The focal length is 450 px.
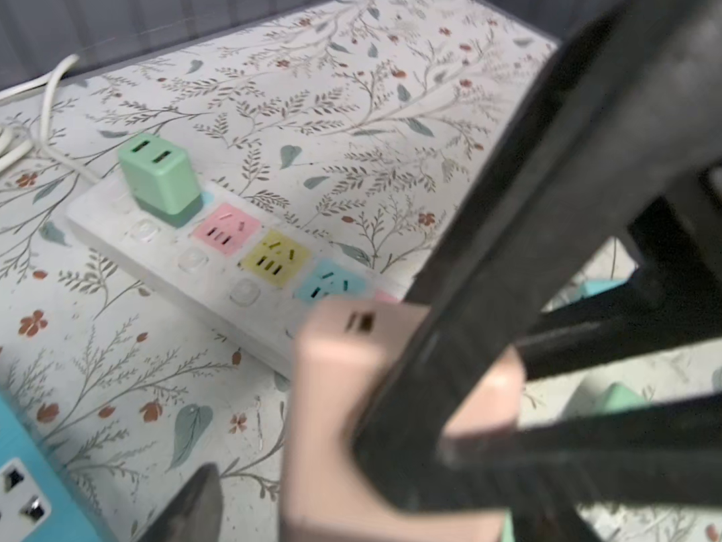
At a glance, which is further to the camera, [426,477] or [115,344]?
[115,344]

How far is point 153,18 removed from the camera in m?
0.486

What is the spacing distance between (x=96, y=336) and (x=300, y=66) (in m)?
0.326

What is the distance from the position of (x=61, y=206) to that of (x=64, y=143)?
2.87 inches

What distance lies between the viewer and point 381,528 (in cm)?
8.3

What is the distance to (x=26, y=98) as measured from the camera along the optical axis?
16.26 inches

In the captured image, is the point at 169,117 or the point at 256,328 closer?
the point at 256,328

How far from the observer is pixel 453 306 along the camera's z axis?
0.062 meters

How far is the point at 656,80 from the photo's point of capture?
0.136ft

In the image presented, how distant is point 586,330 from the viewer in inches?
3.95

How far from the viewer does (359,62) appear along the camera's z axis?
0.488 m

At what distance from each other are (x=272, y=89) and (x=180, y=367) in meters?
0.282

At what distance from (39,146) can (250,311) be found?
258mm

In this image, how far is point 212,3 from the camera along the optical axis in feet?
1.693

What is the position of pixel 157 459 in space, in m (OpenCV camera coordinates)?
(-0.109, 0.093, 0.252)

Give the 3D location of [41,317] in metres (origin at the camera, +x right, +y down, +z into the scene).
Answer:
(-0.203, 0.026, 0.293)

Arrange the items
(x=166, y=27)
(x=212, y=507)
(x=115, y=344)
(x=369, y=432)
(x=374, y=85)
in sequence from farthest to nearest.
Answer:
(x=166, y=27) > (x=374, y=85) > (x=115, y=344) > (x=212, y=507) > (x=369, y=432)

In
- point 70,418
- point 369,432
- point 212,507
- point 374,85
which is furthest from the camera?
point 374,85

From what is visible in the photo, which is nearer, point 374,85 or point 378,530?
point 378,530

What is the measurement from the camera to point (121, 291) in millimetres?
308

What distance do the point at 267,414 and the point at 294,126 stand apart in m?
0.253

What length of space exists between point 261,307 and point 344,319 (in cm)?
19.7

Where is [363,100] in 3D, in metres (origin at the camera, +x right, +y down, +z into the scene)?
(0.003, -0.164, 0.449)
